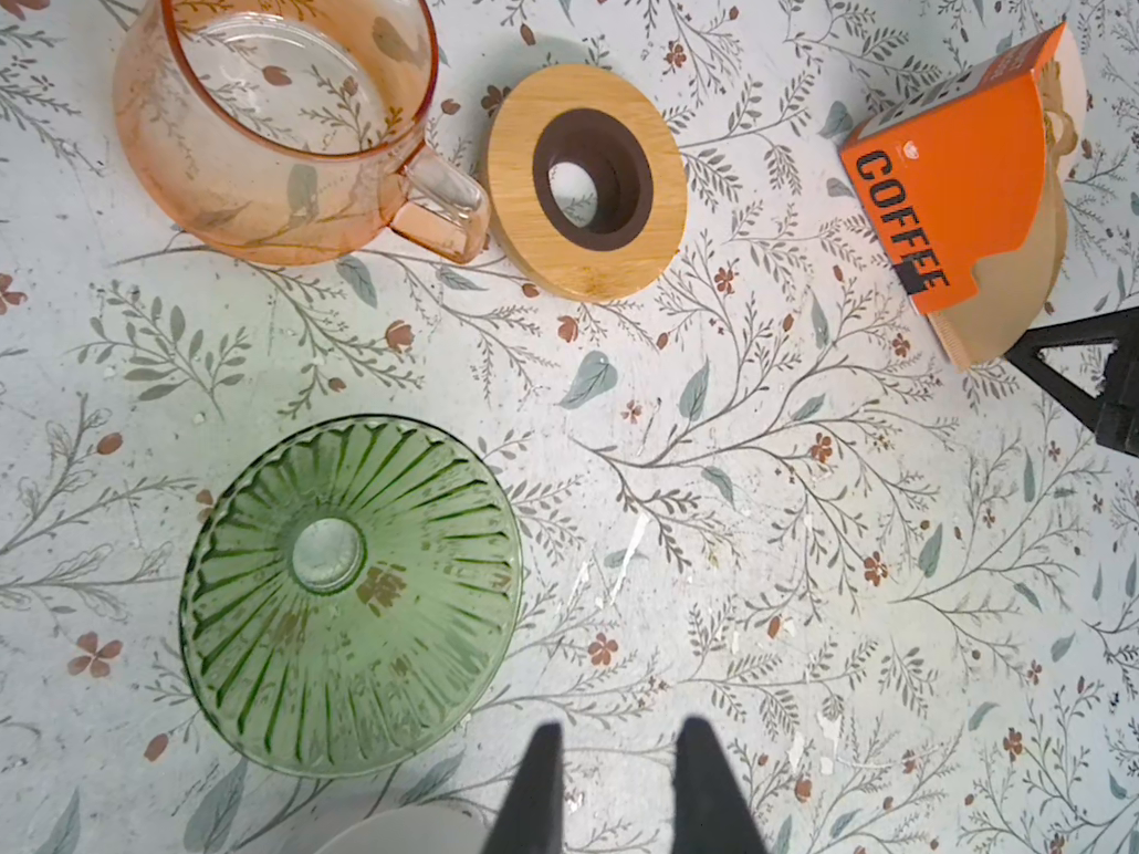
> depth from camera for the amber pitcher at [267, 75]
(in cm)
29.1
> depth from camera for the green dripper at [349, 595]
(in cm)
27.8
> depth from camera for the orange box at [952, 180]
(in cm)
40.4
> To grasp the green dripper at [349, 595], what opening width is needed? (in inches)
3.8
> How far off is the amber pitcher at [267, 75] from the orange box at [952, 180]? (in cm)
33.8
